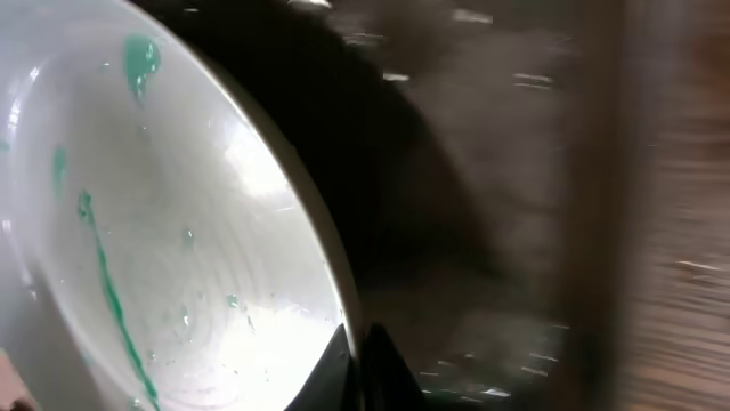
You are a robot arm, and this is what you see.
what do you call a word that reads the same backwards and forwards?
a palindrome

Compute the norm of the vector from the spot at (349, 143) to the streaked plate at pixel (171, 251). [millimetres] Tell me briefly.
Just about 71 mm.

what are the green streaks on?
the inside of the white dish

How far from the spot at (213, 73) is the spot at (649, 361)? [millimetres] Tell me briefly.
Somewhere around 122 mm.

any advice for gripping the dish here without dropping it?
pinch the rim firmly, it may be slippery

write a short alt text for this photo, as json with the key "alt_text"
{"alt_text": "a wet white dish with green smears, its rim by a dark gripper tip"}

